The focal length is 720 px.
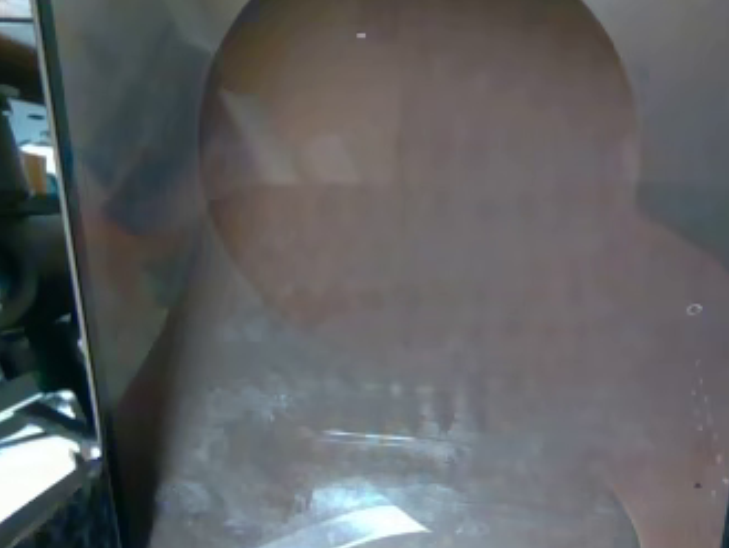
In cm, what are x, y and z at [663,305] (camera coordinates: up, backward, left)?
(-0.3, -7.7, -3.3)

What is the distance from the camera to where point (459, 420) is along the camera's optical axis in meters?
0.085

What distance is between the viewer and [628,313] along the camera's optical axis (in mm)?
78

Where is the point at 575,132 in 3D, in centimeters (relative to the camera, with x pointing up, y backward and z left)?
(1.5, -7.3, -2.2)

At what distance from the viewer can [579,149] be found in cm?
7.3

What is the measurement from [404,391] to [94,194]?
40 millimetres

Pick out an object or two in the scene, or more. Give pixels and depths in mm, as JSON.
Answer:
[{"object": "glossy dark phone", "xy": [426, 245], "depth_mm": 79}]

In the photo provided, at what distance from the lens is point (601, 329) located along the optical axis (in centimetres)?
7.9

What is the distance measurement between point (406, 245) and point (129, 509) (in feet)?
0.157

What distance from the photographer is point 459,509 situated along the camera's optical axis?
0.088m

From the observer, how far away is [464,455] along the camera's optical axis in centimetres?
8.6

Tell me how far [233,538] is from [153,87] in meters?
0.054

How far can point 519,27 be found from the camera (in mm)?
70

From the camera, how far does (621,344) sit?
79 mm

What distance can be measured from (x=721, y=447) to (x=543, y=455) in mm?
21
